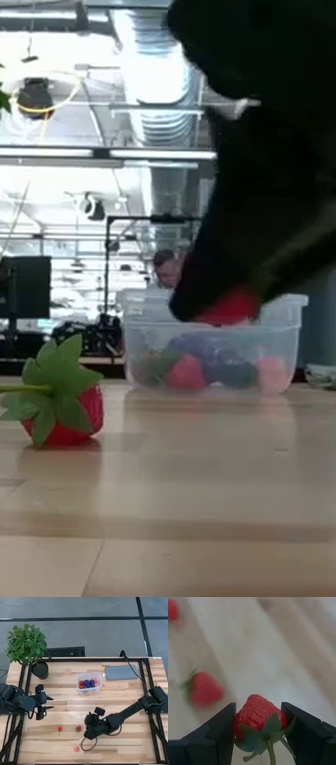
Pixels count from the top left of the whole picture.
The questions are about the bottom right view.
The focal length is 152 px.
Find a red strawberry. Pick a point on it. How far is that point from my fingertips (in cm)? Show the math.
Where the fingertips would meet: pixel (259, 707), depth ≈ 10.9 cm
Red strawberry: pixel (255, 715), depth ≈ 8.8 cm
Forward = object depth - fingertip depth = 8.8 - 10.9 = -2.1 cm
Right of the fingertips ≈ -0.4 cm
Down from the fingertips ≈ 0.1 cm
Total distance = √(forward² + right² + down²) = √((-2.1)² + (-0.4)² + 0.1²) = 2.1 cm
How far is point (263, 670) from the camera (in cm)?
17.8
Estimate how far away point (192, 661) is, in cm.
18.2
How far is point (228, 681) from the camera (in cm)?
17.3
